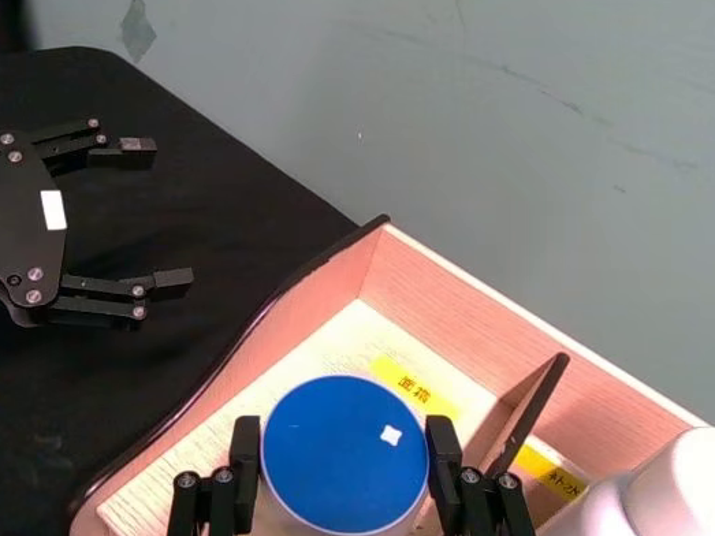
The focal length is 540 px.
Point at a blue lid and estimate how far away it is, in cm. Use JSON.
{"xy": [343, 451], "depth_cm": 14.9}
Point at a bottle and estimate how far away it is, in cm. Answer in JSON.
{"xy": [669, 527], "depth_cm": 13.5}
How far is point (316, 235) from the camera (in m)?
0.49
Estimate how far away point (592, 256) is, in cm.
38.0
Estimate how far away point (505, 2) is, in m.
0.35
